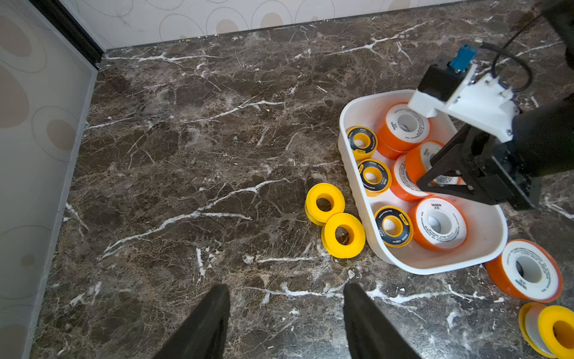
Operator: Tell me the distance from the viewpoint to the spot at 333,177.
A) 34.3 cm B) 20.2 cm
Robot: A
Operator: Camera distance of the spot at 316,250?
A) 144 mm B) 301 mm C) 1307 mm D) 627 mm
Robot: B
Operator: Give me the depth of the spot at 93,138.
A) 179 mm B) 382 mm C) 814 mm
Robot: B
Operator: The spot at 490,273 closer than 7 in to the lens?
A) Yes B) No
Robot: B
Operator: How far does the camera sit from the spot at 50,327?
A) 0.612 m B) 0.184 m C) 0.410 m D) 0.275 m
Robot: D
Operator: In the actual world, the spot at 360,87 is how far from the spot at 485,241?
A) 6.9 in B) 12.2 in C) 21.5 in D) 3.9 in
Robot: B
